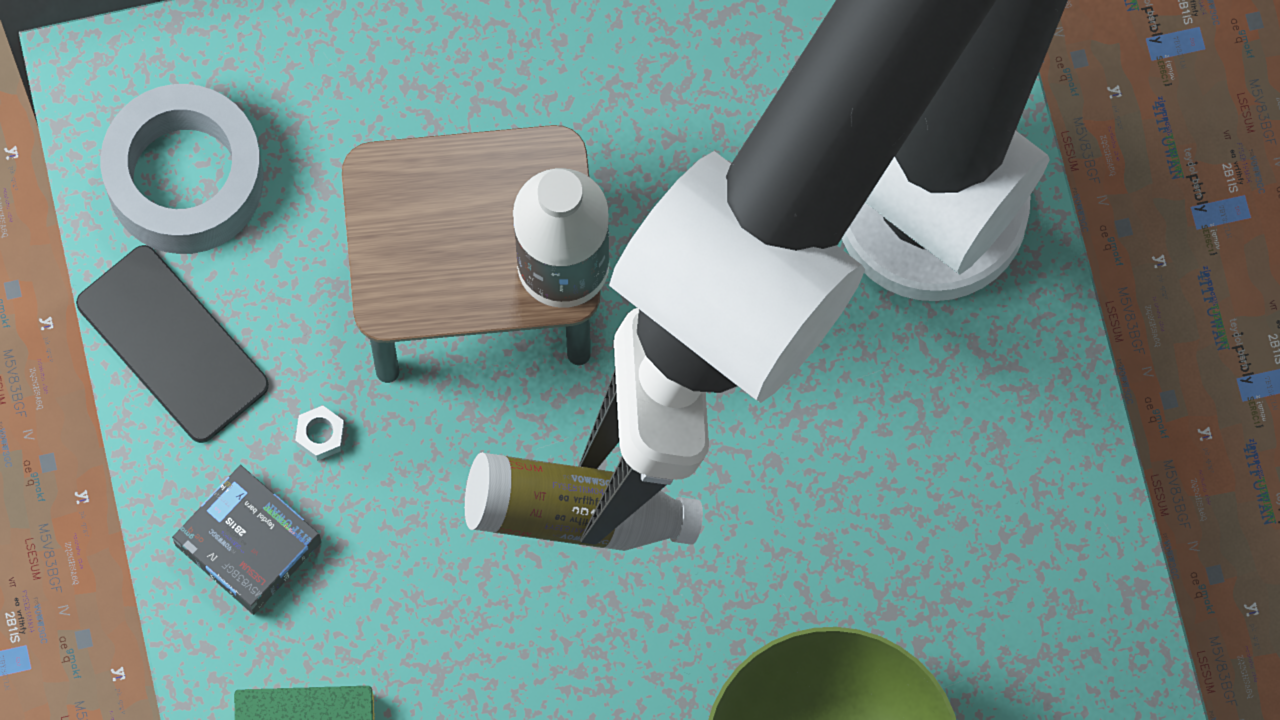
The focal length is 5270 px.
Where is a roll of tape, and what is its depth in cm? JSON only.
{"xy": [159, 121], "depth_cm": 383.8}
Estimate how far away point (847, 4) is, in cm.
316.3
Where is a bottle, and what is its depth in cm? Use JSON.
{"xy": [562, 237], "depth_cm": 356.5}
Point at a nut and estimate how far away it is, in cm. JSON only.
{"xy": [320, 418], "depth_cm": 379.8}
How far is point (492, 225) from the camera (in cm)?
371.0
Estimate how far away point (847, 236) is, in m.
3.81
